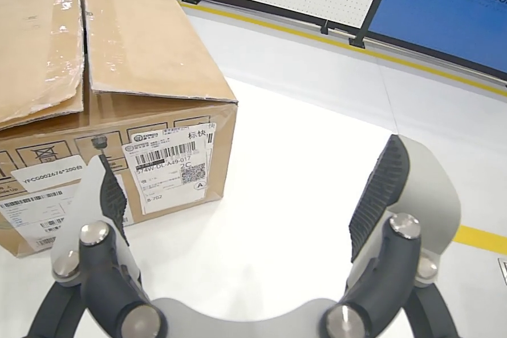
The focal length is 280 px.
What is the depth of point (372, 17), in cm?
216.4
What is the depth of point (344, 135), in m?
0.488
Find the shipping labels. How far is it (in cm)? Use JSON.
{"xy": [172, 161], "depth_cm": 27.5}
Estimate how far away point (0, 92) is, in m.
0.212
